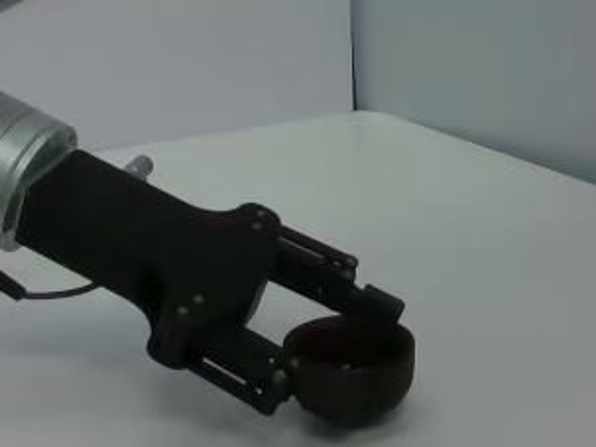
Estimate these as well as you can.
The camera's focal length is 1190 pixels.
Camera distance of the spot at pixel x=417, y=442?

Its depth is about 17.7 inches.

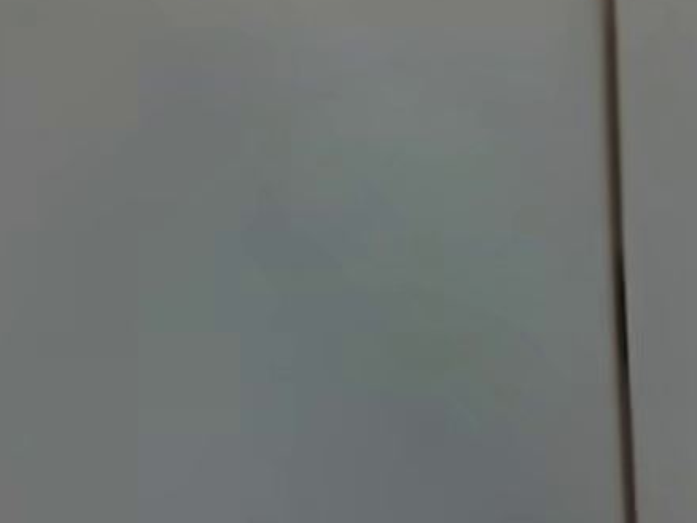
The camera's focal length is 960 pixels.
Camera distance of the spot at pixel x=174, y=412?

Its depth is about 18.8 inches.

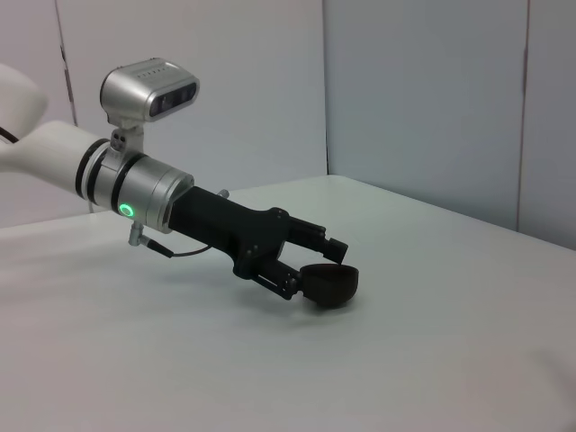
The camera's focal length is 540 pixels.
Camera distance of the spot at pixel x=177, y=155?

Its depth is about 33.6 inches.

